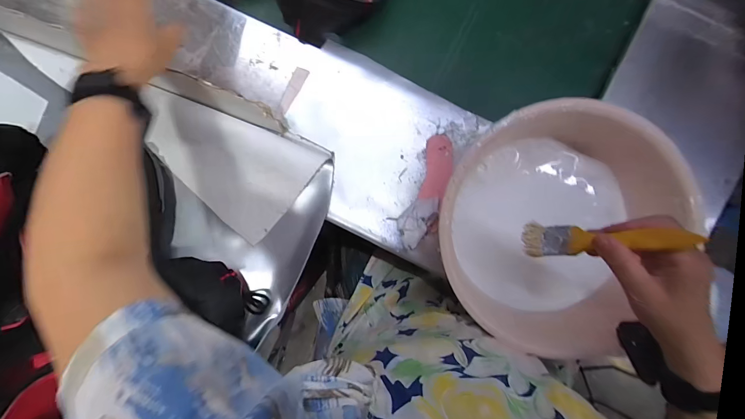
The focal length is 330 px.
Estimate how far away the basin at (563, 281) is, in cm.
44.9
